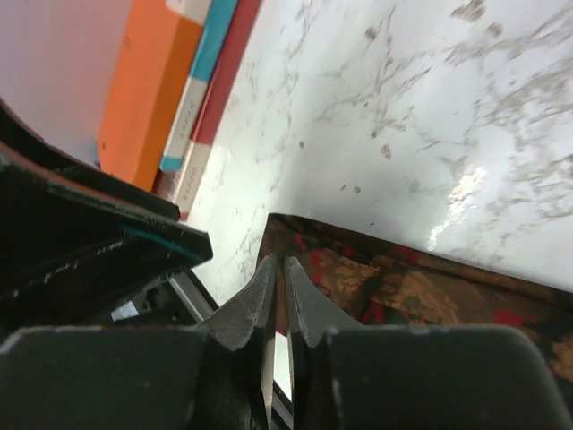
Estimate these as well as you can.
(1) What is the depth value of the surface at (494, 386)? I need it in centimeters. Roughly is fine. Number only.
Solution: 3
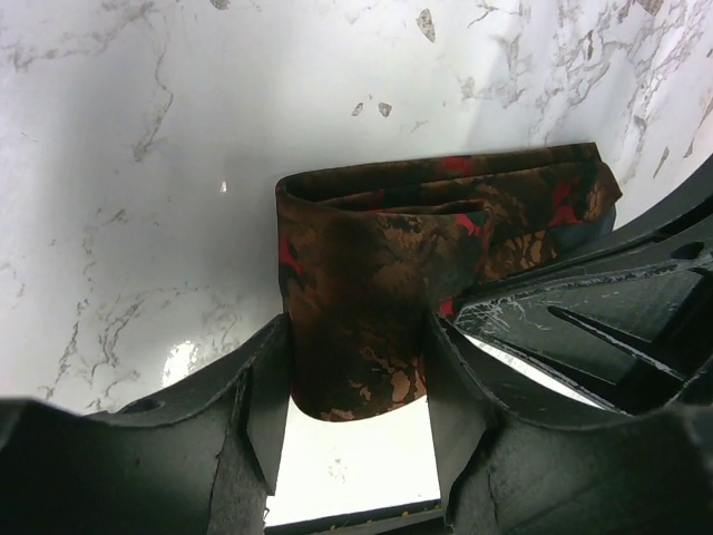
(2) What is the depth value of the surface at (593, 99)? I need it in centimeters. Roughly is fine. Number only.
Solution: 22
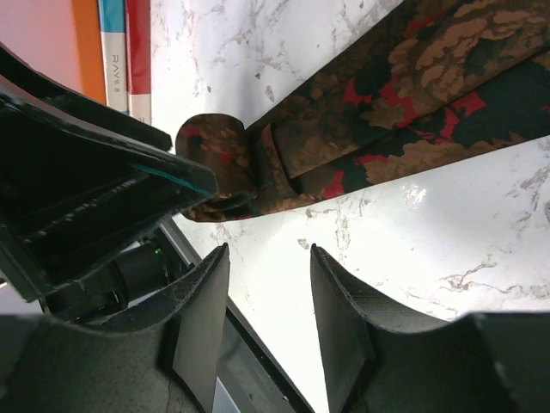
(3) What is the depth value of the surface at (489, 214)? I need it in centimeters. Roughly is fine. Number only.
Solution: 14
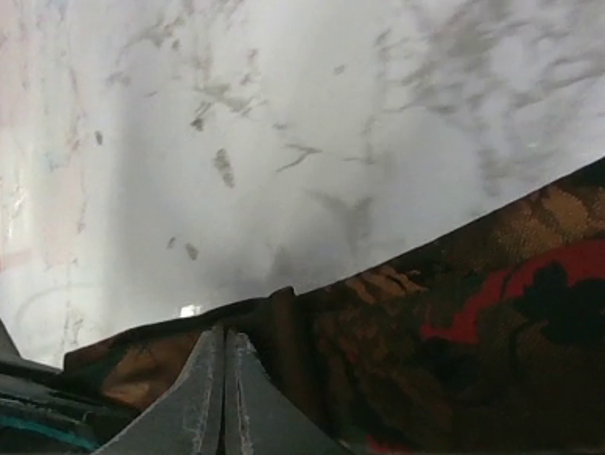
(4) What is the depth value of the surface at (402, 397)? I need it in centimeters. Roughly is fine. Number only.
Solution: 12
